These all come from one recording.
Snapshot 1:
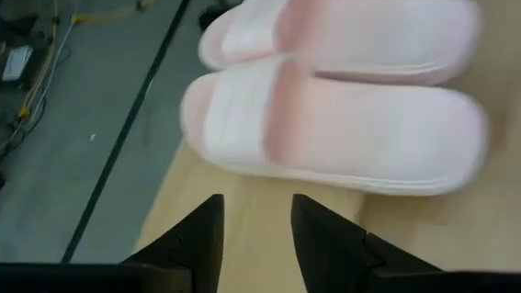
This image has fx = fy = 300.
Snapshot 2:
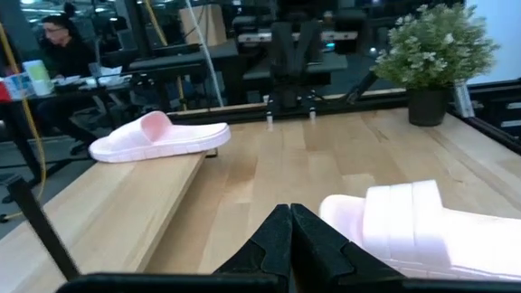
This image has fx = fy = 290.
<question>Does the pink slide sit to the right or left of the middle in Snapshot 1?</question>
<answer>right</answer>
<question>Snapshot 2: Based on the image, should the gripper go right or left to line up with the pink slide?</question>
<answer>left</answer>
